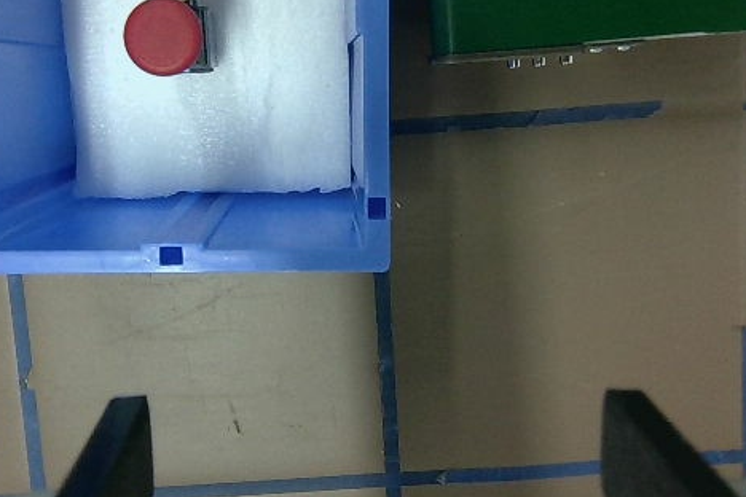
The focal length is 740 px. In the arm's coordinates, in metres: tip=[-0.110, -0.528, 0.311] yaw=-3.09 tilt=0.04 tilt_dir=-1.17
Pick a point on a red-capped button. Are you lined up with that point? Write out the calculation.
Red-capped button: at (161, 26)
Where the gripper would land: (349, 239)
Gap right in the picture ~ -0.090 m
Gap up in the picture ~ 0.104 m
Picture right, in the arm's axes = (cos(yaw), sin(yaw)) = (cos(-3.09), sin(-3.09)) = (-0.999, -0.052)
Picture up, in the arm's axes = (-sin(yaw), cos(yaw)) = (0.052, -0.999)
Move = gap right * picture right + gap up * picture up = -0.090 * (-0.999, -0.052) + 0.104 * (0.052, -0.999) = (0.095, -0.099) m
Goal = tip + move = (-0.110, -0.528) + (0.095, -0.099) = (-0.015, -0.627) m
Distance to move = sqrt(0.095**2 + (-0.099)**2) = 0.137 m
Lined up (within 0.02 m)? 0.137 >= 0.02, so no
